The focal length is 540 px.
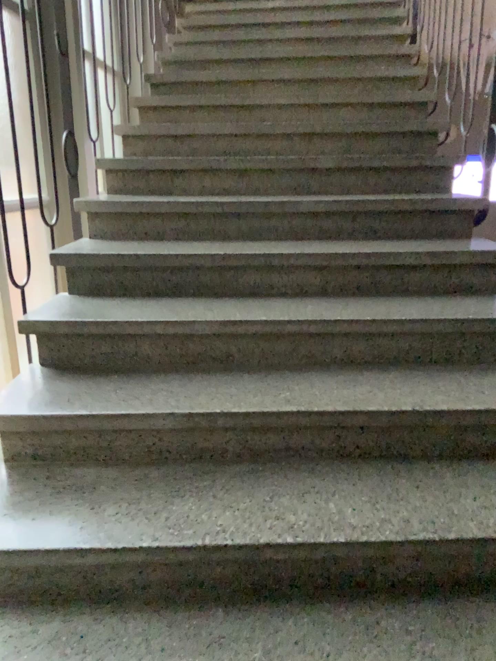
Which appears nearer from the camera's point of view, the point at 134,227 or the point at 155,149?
the point at 134,227

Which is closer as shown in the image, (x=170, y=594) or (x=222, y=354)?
(x=170, y=594)

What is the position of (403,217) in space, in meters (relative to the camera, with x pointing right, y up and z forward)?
(0.61, 0.42, 2.14)

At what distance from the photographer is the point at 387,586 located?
3.93 feet

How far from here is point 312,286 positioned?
191cm

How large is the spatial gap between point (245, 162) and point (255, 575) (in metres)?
1.84

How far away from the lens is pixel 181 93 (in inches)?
116

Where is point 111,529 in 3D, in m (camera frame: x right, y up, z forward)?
(-0.29, -0.44, 1.16)

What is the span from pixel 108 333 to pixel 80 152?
37.4 inches

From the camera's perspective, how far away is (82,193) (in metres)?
2.21

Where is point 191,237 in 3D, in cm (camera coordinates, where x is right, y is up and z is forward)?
(-21, 33, 207)

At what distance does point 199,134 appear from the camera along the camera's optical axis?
2.68 m

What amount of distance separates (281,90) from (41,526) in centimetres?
254

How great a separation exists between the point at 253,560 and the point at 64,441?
0.59 metres

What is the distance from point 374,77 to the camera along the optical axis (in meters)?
2.98

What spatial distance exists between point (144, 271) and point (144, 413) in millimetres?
682

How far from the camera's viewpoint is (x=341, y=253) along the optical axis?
1884mm

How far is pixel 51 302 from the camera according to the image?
184cm

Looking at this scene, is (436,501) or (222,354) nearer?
(436,501)

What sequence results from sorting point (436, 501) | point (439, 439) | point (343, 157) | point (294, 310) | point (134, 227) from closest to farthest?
point (436, 501) < point (439, 439) < point (294, 310) < point (134, 227) < point (343, 157)

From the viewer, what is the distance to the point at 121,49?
9.86 feet

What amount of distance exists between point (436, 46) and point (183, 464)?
2.62 metres

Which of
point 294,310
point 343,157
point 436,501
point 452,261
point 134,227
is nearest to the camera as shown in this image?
point 436,501
